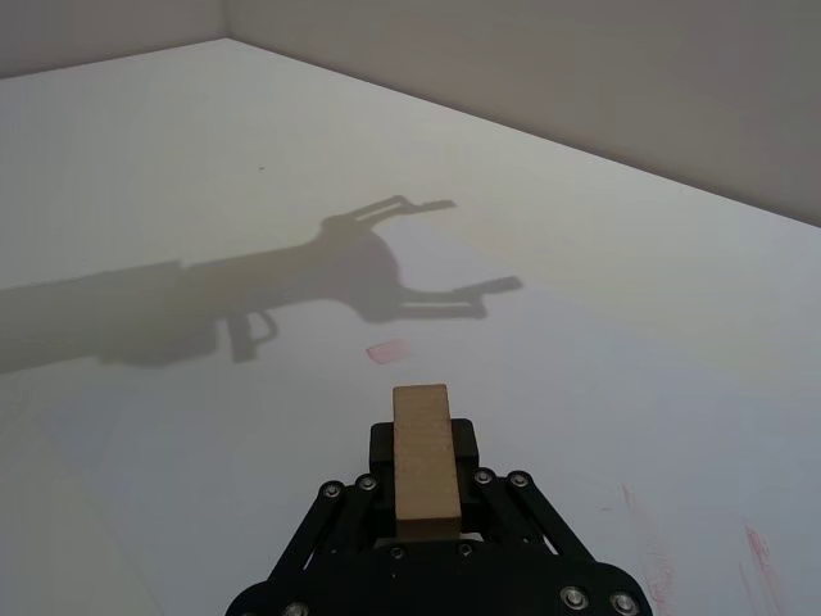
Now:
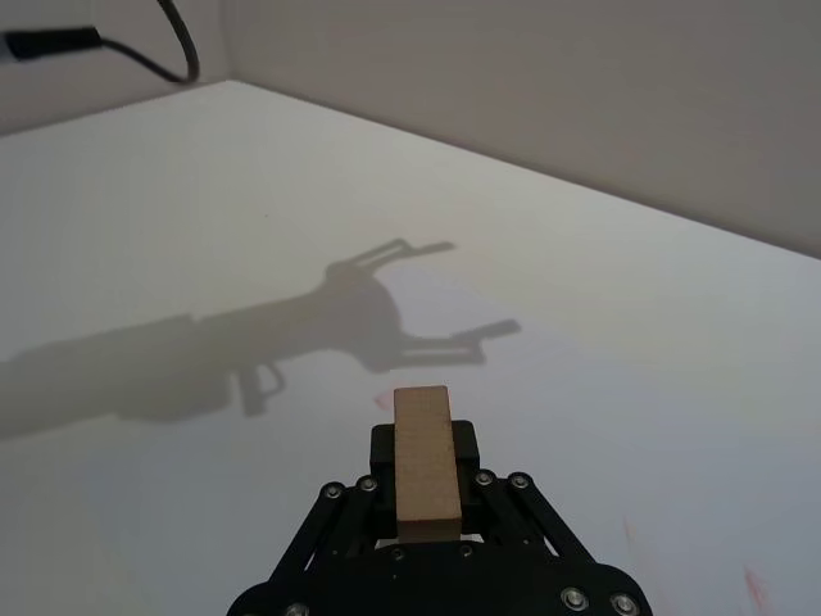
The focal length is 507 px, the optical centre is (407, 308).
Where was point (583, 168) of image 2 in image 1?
[588, 134]
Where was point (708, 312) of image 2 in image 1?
[715, 276]
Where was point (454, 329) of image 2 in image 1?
[454, 283]
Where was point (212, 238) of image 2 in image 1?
[204, 188]
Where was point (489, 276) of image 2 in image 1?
[491, 234]
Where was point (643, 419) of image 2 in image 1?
[648, 376]
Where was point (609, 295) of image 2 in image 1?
[614, 257]
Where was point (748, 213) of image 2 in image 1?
[757, 181]
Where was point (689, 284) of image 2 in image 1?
[695, 248]
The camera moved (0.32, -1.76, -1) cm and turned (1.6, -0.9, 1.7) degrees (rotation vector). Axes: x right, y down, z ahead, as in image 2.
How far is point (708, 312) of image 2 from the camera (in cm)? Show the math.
In image 1: (715, 276)
Lens distortion: small
Without the rotation = (715, 276) rotated by (-1.6, 0.9, -1.7) degrees = (725, 281)
Disparity in y = 281 - 312 = -31 px
Pixels from centre = 281 - 308 = -27 px
Depth = (focal length * move down - pixels from centre * move ahead) / disparity = (507 * (-1.76) - (-27) * (-1)) / (-31) = (-892.32 - 27) / (-31) = -919.32 / (-31) = 29.7 cm
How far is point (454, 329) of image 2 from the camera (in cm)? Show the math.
In image 1: (454, 283)
Lens distortion: small
Without the rotation = (454, 283) rotated by (-1.6, 0.9, -1.7) degrees = (461, 296)
Disparity in y = 296 - 329 = -33 px
Pixels from centre = 296 - 308 = -12 px
Depth = (focal length * move down - pixels from centre * move ahead) / disparity = (507 * (-1.76) - (-12) * (-1)) / (-33) = (-892.32 - 12) / (-33) = -904.32 / (-33) = 27.4 cm
